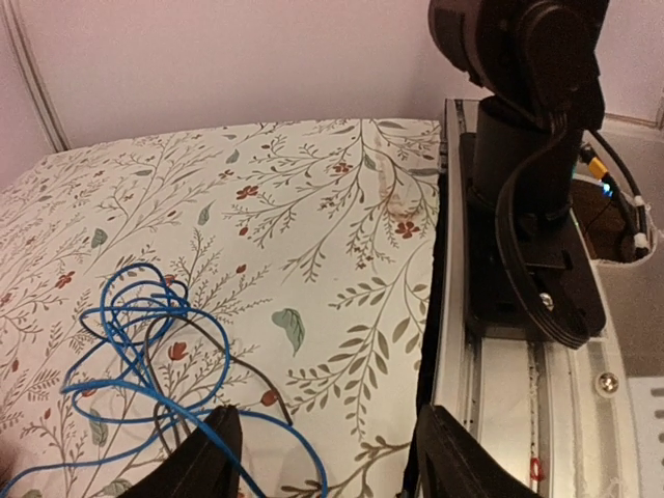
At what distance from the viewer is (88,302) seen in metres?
0.196

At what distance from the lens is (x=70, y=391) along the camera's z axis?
5.68 inches

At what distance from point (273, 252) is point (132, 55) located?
1.462 ft

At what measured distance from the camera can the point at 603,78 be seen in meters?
0.295

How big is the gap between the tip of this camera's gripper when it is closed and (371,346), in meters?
0.061

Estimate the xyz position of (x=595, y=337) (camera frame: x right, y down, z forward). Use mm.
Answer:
(121, 42, 126)

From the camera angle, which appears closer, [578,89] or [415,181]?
[578,89]

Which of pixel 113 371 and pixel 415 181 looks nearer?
pixel 113 371

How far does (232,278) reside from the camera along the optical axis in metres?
0.196

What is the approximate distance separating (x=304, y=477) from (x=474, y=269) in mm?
121

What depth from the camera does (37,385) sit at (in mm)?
147

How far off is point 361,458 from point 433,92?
14.92 inches

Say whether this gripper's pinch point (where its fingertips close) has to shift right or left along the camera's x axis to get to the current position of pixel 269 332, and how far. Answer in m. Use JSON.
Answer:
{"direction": "left", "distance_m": 0.029}

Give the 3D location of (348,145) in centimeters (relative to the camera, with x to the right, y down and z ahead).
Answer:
(1.7, -8.8, 30.7)

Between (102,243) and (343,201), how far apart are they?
0.645 ft

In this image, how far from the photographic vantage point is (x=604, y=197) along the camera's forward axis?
0.199m

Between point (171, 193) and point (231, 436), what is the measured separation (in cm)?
25.3

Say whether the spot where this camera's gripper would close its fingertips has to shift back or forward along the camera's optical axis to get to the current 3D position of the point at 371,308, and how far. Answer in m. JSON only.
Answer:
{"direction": "forward", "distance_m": 0.073}

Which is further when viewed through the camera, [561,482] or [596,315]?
[596,315]

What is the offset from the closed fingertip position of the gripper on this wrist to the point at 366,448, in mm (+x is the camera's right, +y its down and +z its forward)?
(14, 24, 22)

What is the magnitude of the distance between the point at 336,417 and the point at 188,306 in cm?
10.3

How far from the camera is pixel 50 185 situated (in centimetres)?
39.0

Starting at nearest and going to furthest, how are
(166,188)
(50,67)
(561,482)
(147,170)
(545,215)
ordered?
1. (561,482)
2. (545,215)
3. (166,188)
4. (147,170)
5. (50,67)

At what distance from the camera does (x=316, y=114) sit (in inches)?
16.87

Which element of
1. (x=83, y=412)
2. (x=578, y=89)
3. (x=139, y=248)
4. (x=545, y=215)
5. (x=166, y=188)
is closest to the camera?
(x=578, y=89)

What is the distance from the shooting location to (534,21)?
0.099 metres

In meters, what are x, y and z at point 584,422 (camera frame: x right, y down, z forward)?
(0.100, 0.070, 0.101)
